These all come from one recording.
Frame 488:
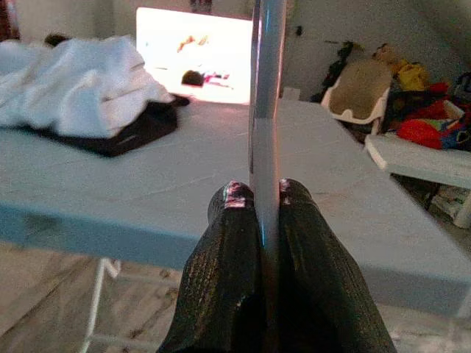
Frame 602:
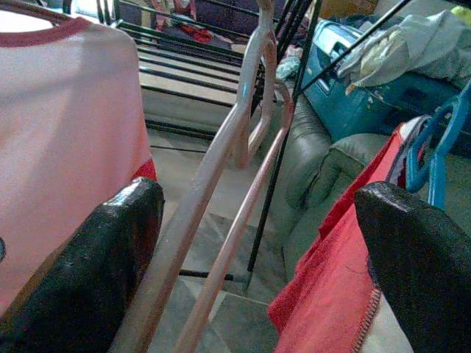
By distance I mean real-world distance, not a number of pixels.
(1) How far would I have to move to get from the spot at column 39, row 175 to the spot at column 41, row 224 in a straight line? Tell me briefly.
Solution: ~4.9 cm
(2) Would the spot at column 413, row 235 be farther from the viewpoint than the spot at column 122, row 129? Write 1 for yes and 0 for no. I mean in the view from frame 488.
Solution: 0
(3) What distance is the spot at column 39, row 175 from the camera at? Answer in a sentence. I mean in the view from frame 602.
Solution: It's roughly 24.9 cm from the lens.
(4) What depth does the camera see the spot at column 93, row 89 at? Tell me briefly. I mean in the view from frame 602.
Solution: 26.9 cm or so.
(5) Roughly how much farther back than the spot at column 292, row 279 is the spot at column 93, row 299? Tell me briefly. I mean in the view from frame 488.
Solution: Roughly 68.6 cm farther from the camera.
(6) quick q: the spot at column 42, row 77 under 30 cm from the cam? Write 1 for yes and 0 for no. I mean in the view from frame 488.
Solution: 0
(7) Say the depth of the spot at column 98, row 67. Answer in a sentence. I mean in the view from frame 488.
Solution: The spot at column 98, row 67 sits about 40.9 cm away.
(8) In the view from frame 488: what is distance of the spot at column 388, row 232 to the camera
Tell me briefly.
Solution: Depth: 28.8 cm.
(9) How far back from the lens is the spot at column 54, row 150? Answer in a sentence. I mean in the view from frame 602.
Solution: I'd say 25.3 cm.
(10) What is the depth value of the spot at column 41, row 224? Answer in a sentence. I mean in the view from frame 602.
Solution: I'd say 26.6 cm.
